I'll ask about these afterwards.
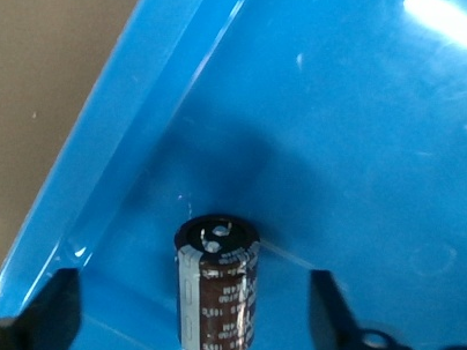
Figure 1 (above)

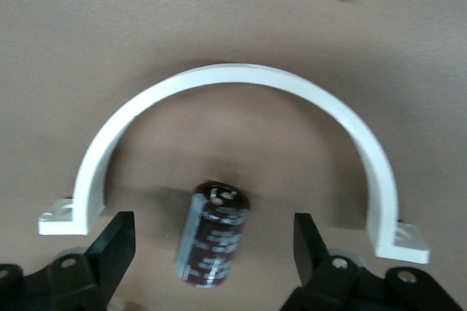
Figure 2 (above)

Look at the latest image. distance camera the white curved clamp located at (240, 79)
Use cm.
14.6
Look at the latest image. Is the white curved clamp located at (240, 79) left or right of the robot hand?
right
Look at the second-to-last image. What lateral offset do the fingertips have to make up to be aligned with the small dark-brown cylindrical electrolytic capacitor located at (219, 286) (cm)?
right: 0.9
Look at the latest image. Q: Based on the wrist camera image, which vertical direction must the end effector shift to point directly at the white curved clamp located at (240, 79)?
up
